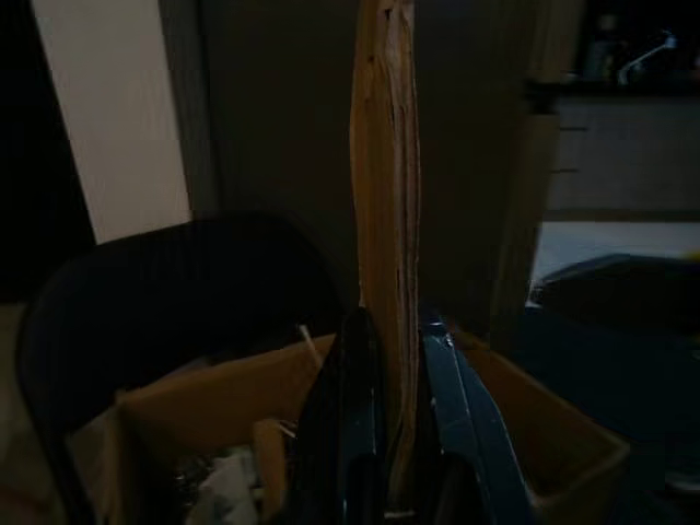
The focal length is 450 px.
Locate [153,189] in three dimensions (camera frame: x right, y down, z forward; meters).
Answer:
(-0.279, -0.096, 0.626)

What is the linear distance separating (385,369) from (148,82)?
0.61 meters

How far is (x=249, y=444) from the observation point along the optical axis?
56.0 centimetres

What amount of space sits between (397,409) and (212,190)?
69.2 centimetres

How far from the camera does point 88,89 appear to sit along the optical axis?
1.883 ft

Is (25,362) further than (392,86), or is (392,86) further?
(25,362)

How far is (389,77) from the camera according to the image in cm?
7.4

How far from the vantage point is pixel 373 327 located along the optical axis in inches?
3.36

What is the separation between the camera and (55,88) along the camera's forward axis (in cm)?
57.6

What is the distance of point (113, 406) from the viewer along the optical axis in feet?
1.67

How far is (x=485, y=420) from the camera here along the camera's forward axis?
0.229ft

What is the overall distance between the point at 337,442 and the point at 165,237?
595 mm

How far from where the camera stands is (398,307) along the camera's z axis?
79 millimetres

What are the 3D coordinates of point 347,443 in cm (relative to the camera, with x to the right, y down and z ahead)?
(-0.1, 2.8, 6.7)

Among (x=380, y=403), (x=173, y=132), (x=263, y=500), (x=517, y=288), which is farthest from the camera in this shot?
(x=517, y=288)

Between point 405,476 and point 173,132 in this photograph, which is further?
point 173,132

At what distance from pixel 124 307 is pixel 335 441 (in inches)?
22.01
